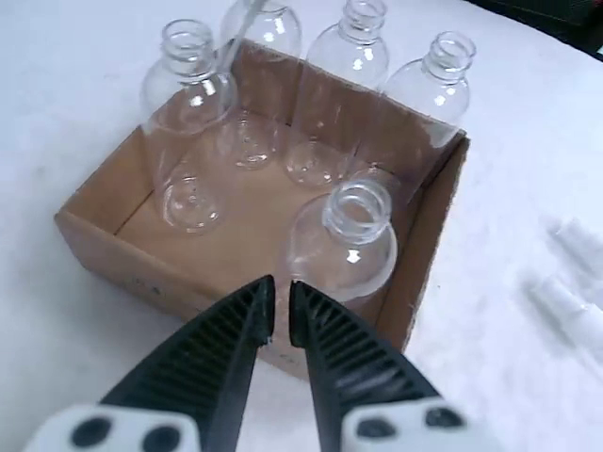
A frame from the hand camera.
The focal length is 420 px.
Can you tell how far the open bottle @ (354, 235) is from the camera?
Somewhere near 0.14 meters.
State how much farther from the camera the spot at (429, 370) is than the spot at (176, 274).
Looks like 0.05 meters.
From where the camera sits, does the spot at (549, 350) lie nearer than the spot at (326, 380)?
No.
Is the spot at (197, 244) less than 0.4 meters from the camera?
Yes.
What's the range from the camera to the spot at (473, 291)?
Its depth is about 0.26 meters.
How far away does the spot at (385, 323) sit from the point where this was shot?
It's roughly 0.22 meters from the lens.
